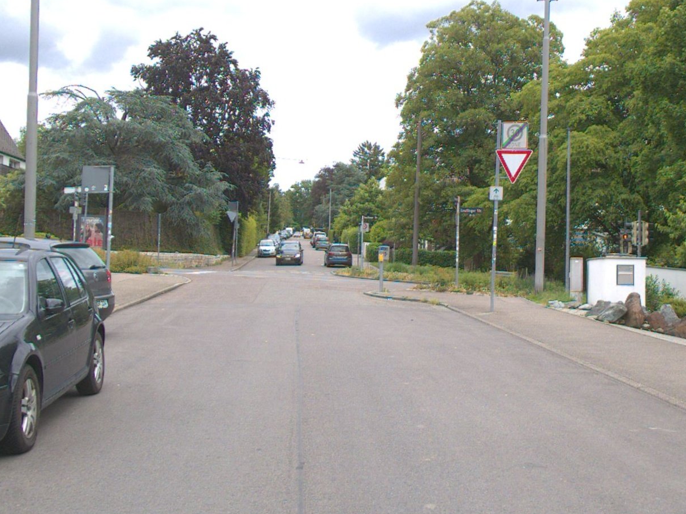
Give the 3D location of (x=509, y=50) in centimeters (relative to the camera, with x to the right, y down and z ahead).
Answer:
(1038, -1224, 5615)

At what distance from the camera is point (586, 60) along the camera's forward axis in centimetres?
4539

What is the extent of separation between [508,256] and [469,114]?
1028 cm

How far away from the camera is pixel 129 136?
176 feet

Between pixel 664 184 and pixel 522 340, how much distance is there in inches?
702

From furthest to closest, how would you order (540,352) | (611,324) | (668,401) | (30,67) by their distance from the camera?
(30,67), (611,324), (540,352), (668,401)

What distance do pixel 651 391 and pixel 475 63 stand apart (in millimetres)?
48356

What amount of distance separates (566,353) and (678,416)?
4.64 metres

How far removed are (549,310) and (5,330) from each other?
52.6 ft

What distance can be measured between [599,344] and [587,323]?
385 cm

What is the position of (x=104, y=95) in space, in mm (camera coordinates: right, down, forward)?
(-14440, -9342, 56016)

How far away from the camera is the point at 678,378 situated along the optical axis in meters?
10.5

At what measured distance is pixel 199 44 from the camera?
74151 mm

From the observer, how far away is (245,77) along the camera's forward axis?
72.9m

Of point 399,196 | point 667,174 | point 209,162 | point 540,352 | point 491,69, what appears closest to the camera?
point 540,352

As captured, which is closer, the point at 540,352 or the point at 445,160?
the point at 540,352

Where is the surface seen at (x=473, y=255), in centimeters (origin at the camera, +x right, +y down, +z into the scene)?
(809, -10, 5623)

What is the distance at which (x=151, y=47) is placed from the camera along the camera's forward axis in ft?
239

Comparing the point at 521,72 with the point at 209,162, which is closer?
the point at 521,72

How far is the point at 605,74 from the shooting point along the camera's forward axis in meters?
48.0

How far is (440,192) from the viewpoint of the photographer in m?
56.3

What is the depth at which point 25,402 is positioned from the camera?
6613mm
